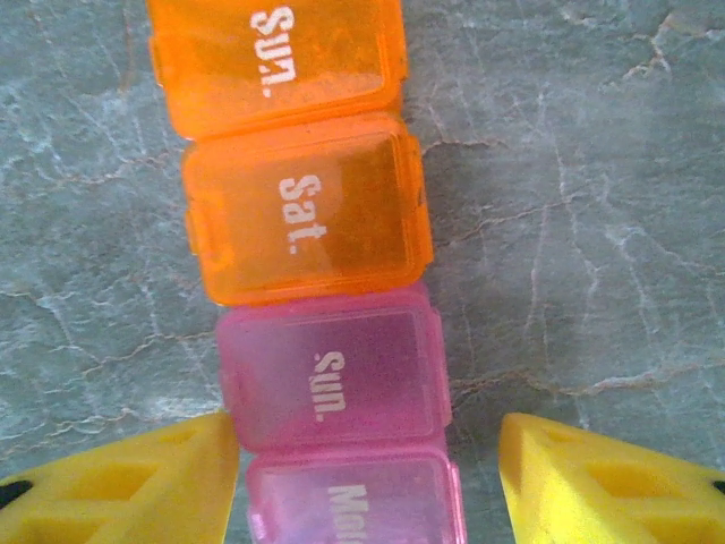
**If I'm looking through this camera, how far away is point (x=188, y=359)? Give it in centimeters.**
Roughly 10.5 cm.

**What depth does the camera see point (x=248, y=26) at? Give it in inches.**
Its depth is about 2.7 in.

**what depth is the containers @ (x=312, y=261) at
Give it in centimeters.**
That's 7.1 cm.

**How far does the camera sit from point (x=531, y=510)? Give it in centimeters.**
The depth is 7.8 cm.

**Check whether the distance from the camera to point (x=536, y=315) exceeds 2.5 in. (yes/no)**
yes

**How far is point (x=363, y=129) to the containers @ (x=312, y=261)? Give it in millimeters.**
Estimated: 22 mm.

